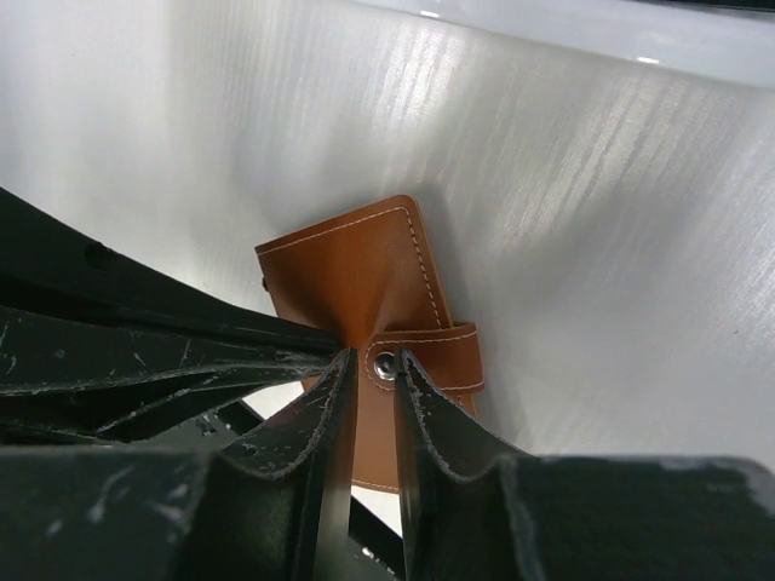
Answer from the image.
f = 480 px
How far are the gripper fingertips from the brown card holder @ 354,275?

3.2 centimetres.

